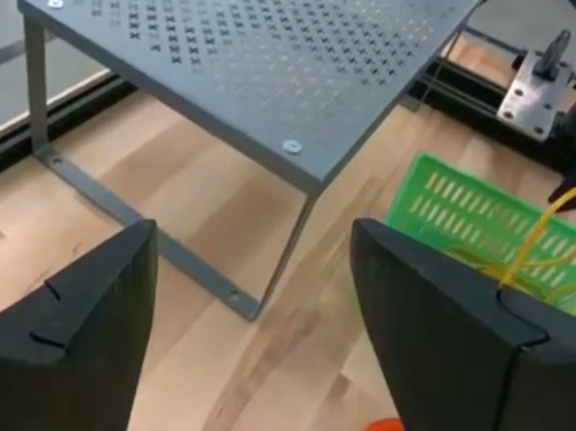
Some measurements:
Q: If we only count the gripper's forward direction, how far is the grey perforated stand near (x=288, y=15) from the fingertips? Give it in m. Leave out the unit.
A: 0.259
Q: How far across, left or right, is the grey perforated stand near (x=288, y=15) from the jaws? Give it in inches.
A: 1.6 right
